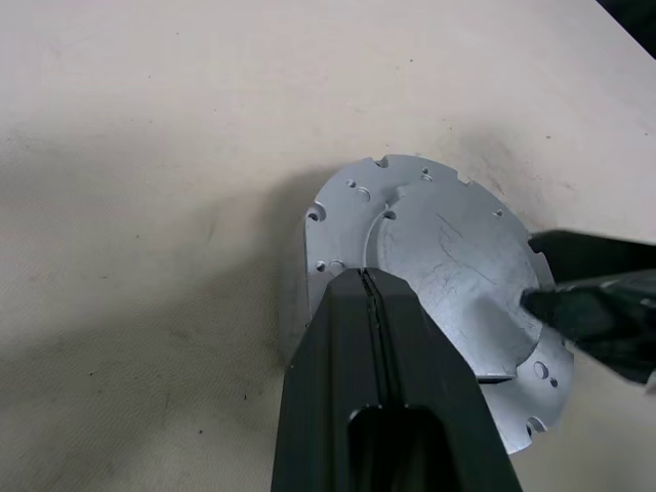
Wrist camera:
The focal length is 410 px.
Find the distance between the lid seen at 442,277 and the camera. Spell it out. Twelve centimetres.
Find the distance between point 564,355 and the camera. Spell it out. Twelve centimetres.
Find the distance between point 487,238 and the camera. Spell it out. Thirteen centimetres.
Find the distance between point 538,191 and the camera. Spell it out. Twenty-five centimetres.
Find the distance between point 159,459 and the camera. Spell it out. Ten centimetres.
